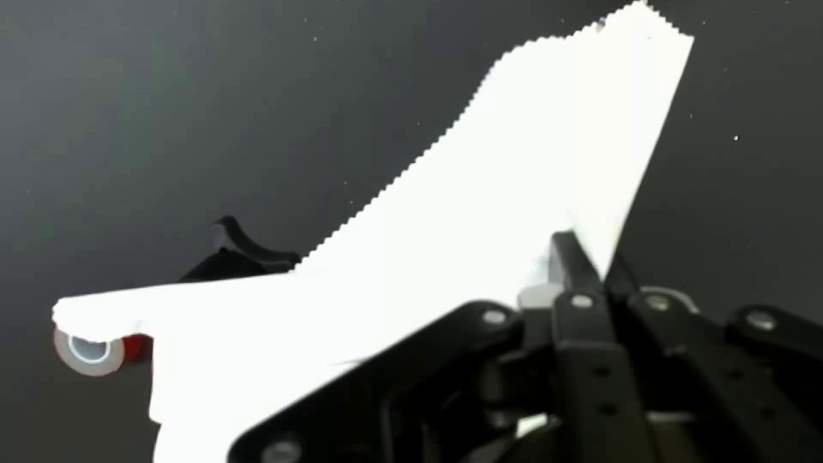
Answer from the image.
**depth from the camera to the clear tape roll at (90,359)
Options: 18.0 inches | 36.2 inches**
18.0 inches

